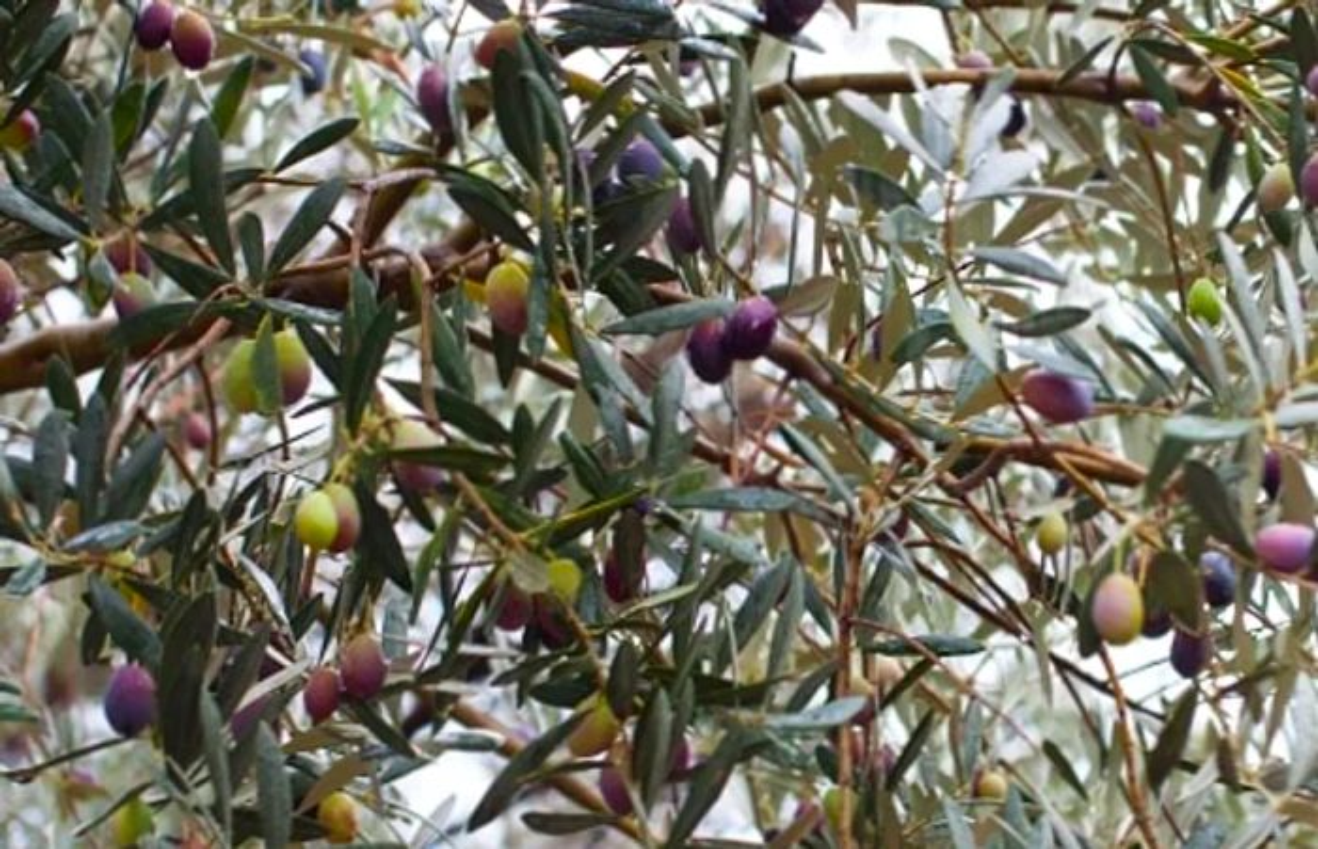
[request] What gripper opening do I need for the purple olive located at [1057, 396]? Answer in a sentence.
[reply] The true width of the purple olive located at [1057, 396] is 0.014 m.
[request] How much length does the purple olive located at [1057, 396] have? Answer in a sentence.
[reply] The estimated length of the purple olive located at [1057, 396] is 0.021 m.
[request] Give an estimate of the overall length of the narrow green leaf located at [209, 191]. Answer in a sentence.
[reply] The longest side of the narrow green leaf located at [209, 191] is approximately 0.044 m.
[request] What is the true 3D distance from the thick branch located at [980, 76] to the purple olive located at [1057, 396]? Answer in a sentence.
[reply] The real-world distance between the thick branch located at [980, 76] and the purple olive located at [1057, 396] is approximately 0.296 m.
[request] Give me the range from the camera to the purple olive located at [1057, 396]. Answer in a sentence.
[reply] The purple olive located at [1057, 396] sits 0.949 m from the camera.
